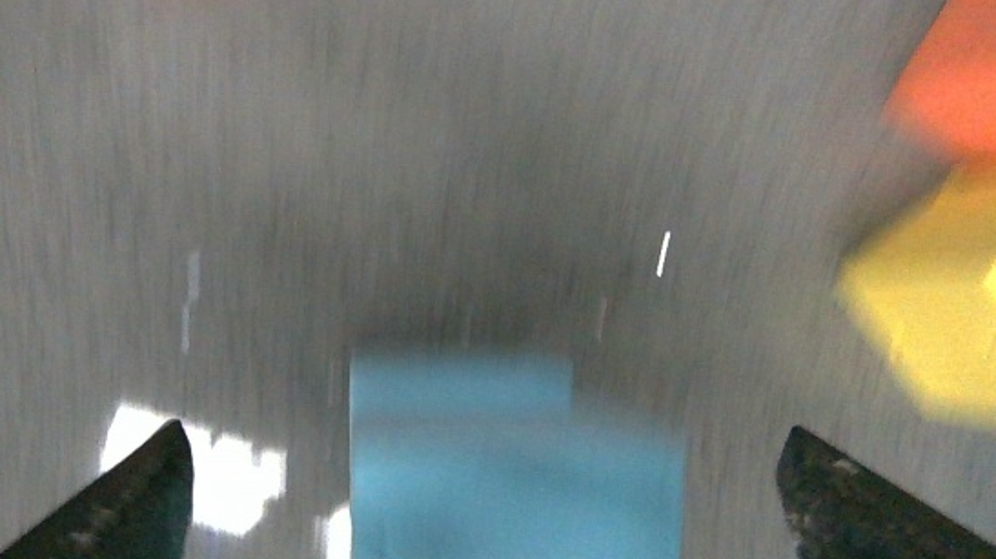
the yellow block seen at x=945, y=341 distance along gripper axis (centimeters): 11
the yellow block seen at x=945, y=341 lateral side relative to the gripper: right
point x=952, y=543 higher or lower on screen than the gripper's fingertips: lower
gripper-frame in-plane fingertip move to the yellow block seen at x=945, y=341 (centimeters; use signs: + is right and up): [16, -5]
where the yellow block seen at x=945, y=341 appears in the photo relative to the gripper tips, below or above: above
